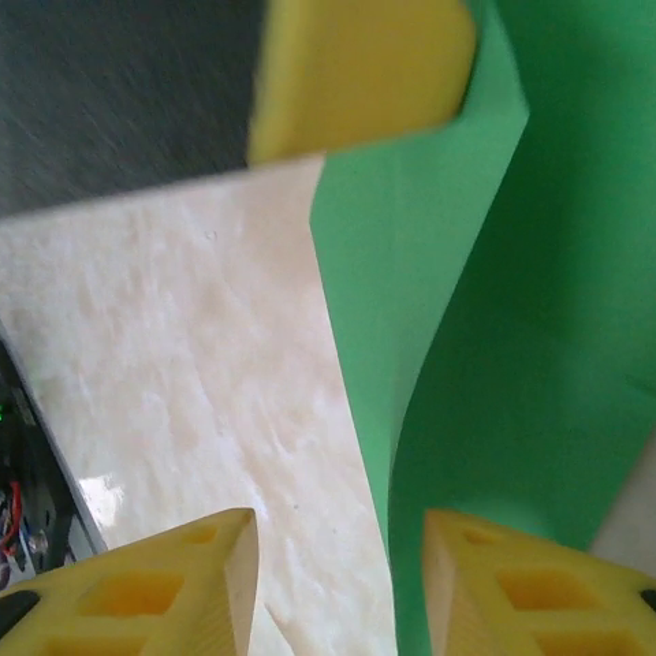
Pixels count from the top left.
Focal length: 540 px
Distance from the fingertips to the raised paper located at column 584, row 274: 62 millimetres.
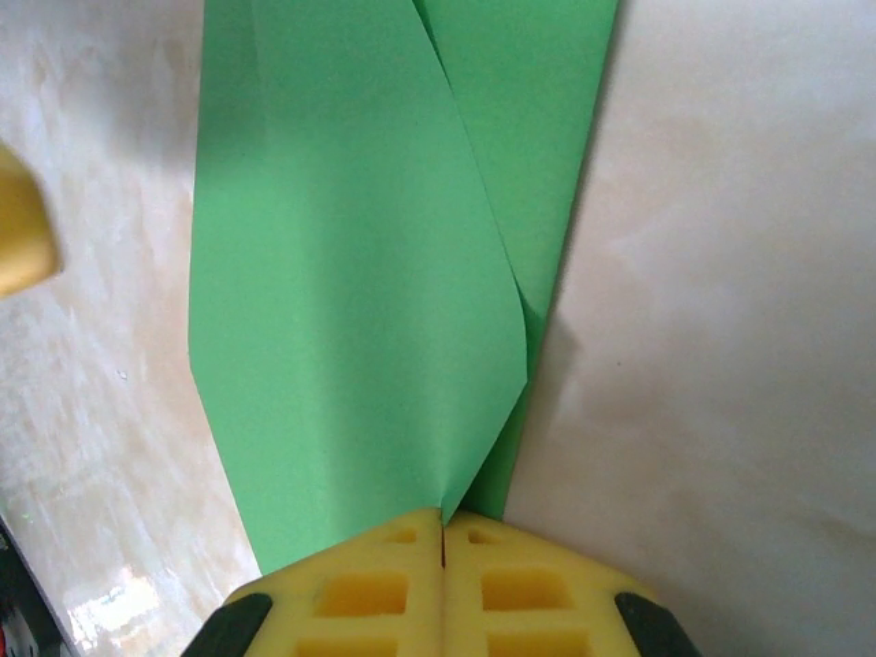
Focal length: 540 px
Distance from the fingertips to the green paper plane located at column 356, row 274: 48 millimetres.
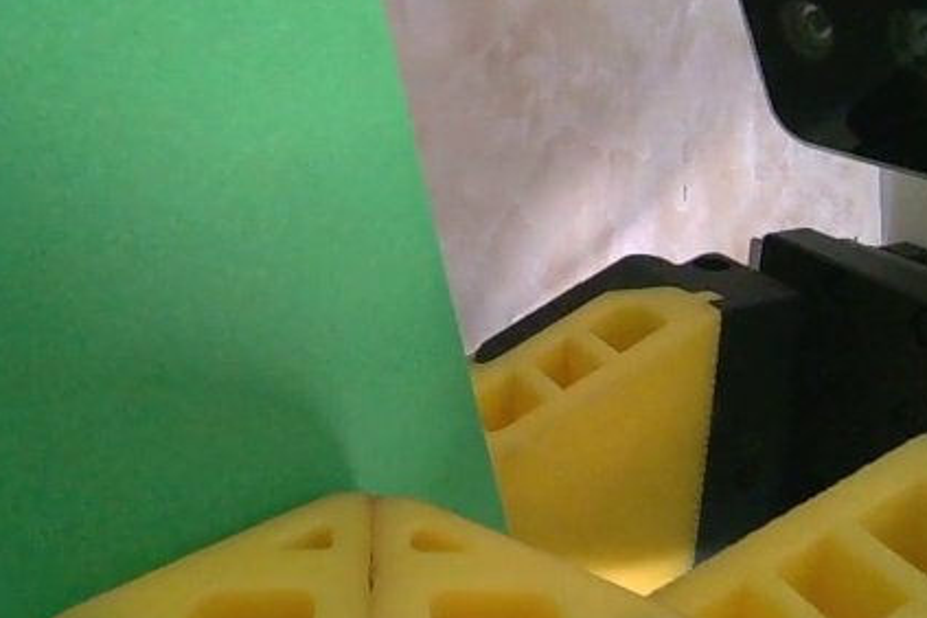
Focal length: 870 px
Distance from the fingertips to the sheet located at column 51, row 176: 51 millimetres.
